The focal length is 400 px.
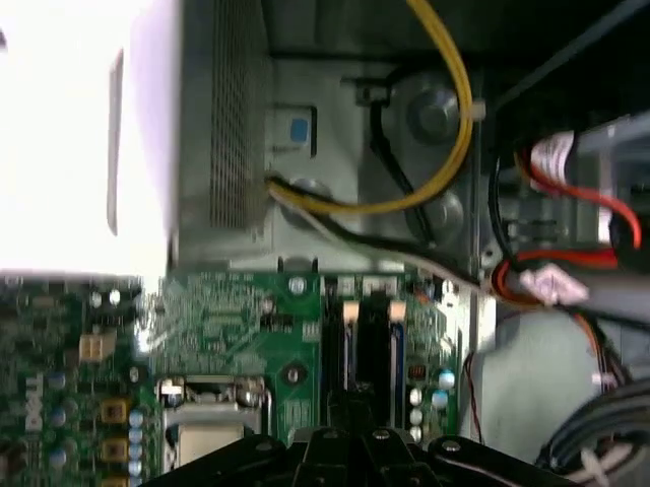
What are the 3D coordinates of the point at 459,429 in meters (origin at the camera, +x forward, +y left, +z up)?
(0.200, -0.068, -0.091)

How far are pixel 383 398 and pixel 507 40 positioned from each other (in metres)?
0.170

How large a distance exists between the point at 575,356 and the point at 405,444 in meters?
0.159

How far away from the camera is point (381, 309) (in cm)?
18.5

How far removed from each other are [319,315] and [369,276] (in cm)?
3.0

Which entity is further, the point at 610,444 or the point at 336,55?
the point at 336,55

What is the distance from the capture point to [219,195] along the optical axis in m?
0.079

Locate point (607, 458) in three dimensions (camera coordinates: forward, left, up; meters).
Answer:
(0.144, -0.102, -0.075)

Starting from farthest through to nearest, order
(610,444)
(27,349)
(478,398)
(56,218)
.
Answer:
(478,398) → (27,349) → (610,444) → (56,218)

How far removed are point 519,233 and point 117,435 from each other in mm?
218

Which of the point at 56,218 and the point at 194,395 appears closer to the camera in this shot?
the point at 56,218

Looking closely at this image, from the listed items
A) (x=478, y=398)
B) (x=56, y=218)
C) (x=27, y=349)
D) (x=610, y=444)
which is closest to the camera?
(x=56, y=218)

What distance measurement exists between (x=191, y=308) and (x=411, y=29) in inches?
6.31

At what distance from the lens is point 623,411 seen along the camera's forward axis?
5.63 inches

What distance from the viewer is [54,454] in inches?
7.33

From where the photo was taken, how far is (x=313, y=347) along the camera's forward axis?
0.194m

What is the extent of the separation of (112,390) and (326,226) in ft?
0.418

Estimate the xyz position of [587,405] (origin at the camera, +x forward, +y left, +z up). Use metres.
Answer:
(0.153, -0.101, -0.060)

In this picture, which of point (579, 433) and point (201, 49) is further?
point (579, 433)

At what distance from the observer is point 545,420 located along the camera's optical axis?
0.216 meters

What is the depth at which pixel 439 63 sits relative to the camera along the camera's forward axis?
204 mm

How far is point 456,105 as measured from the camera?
0.685 feet

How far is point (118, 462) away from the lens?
0.187 meters
